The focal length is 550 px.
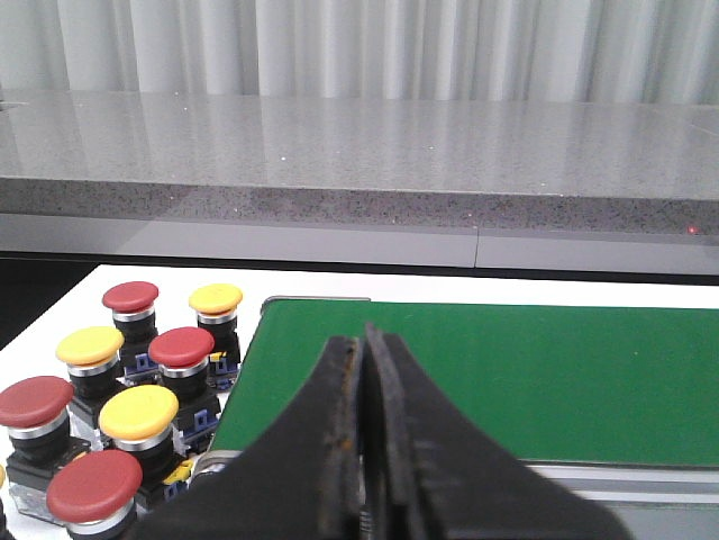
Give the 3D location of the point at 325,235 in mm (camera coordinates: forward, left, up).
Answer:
(589, 38, 10)

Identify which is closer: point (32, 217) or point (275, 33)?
point (32, 217)

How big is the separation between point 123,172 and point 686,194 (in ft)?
1.910

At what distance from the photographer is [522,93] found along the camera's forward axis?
1101 millimetres

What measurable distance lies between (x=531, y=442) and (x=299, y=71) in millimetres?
941

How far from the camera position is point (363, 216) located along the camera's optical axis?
575mm

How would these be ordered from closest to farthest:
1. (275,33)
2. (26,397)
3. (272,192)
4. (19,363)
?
1. (26,397)
2. (19,363)
3. (272,192)
4. (275,33)

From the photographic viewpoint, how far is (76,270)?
0.629 m

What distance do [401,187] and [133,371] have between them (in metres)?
0.304

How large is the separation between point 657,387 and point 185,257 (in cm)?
47.7

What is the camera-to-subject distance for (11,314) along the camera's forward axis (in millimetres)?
644

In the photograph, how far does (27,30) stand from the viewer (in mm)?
1060

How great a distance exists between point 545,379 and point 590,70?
0.932 metres

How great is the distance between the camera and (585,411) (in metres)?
0.295

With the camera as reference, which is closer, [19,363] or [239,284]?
[19,363]

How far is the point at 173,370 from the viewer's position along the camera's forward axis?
333 mm

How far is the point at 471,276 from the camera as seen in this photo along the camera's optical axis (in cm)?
59.8

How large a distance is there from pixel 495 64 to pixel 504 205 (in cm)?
60.4

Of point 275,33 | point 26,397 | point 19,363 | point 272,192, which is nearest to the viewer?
point 26,397

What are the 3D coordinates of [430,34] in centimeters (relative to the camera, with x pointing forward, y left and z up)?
(106.1, -13.5, 40.3)

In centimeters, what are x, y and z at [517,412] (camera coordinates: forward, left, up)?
(29.4, -8.3, -8.9)

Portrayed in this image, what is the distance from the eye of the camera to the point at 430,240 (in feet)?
1.910

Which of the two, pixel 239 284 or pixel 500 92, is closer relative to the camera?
pixel 239 284
